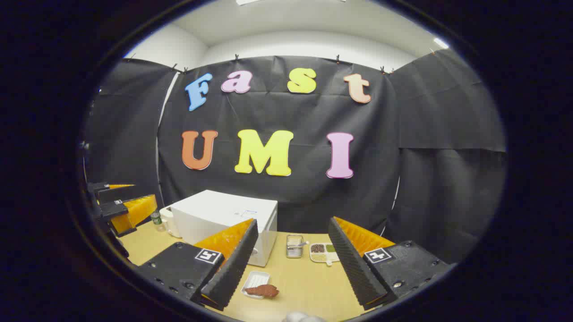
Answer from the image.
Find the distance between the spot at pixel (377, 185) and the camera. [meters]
Roughly 0.782 m.
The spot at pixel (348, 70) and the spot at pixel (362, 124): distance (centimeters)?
Roughly 49.7 cm.
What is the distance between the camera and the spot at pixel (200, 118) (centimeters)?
Roughly 85.2 cm.
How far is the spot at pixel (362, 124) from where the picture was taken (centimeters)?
Roughly 75.7 cm.
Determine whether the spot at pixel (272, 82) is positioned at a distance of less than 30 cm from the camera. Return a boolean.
False
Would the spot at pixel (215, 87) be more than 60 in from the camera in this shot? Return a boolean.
False
